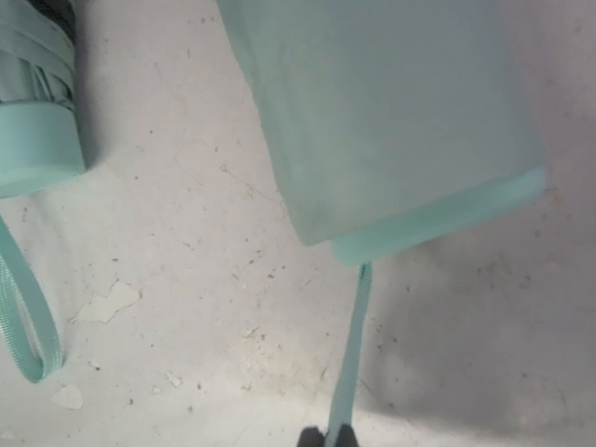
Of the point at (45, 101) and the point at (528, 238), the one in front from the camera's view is the point at (528, 238).
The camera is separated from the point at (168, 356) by 15.3 cm.
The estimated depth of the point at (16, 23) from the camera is 13.5 cm.
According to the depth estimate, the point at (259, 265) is 13.7 cm from the camera.
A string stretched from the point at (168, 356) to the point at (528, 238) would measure 13.5 cm.
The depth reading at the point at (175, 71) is 14.5 cm.
